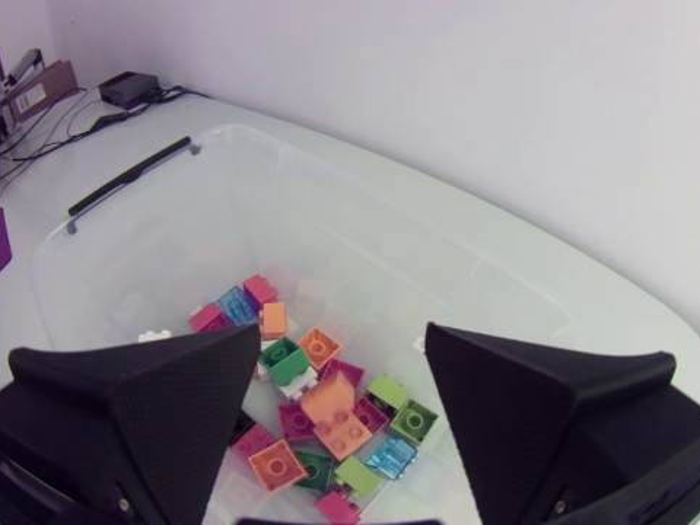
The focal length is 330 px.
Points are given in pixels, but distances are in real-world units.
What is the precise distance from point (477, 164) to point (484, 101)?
100 millimetres

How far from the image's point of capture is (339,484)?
0.670 ft

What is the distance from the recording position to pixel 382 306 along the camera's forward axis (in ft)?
0.732

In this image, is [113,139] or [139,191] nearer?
[139,191]

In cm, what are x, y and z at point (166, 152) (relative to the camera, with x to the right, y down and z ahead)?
(-12.9, -7.6, 20.0)

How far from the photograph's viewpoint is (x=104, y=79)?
0.980 m

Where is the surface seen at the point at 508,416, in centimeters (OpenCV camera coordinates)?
(3.5, 3.5, 6.2)

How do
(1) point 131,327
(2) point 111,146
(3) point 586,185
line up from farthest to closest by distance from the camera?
1. (2) point 111,146
2. (3) point 586,185
3. (1) point 131,327

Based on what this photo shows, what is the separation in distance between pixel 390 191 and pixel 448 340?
0.391 m

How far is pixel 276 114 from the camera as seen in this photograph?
0.612 meters

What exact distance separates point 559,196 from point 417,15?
321 mm

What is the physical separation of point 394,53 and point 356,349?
40.0 cm

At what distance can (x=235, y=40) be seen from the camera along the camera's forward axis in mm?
531

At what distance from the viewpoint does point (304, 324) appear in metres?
0.316

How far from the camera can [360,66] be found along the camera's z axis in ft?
1.474

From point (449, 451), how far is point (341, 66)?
0.537m

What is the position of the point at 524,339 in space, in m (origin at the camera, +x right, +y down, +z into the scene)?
(0.094, 0.042, 0.159)

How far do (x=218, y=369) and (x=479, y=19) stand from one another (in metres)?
0.447

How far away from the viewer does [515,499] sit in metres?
0.055

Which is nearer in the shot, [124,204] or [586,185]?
[124,204]

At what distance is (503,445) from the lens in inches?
2.47

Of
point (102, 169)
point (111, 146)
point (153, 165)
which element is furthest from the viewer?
point (111, 146)
